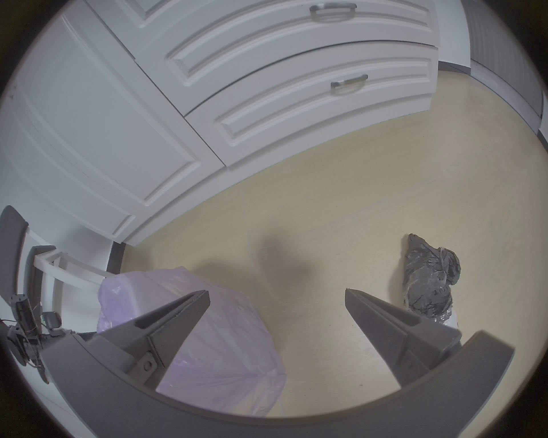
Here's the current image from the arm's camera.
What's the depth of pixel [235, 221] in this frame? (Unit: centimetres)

Estimated at 41.4 cm.

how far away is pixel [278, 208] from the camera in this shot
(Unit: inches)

It's 14.8 in away.

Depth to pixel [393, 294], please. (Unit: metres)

It's roughly 0.195 m from the lens.

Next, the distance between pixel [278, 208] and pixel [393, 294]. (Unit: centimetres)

Close to 30.8 cm.

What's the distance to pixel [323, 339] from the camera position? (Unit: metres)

About 0.208 m from the camera.

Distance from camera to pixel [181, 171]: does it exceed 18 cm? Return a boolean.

True

